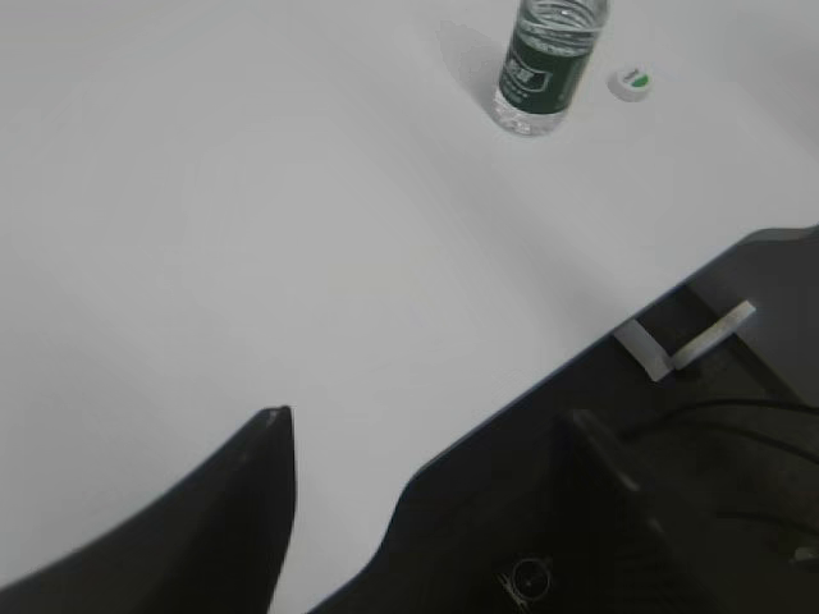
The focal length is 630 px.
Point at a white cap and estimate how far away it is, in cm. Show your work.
Position in the image: (630, 83)
Edges: (608, 84), (652, 84)
Size in pixels = 652 - 608 = 44 px
Physical size ≈ 3.4 cm
Distance = focal length × physical size / size in pixels = 630 × 3.4 / 44 = 48.7 cm
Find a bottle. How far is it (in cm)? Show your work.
Position in the image: (556, 32)
Edges: (508, 51), (582, 72)
Size in pixels = √((582 - 508)² + (72 - 51)²) = 77 px
Physical size ≈ 5.4 cm
Distance = focal length × physical size / size in pixels = 630 × 5.4 / 77 = 44.2 cm
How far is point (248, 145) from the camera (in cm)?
44.8
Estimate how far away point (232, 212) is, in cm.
41.7
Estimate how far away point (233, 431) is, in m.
0.343
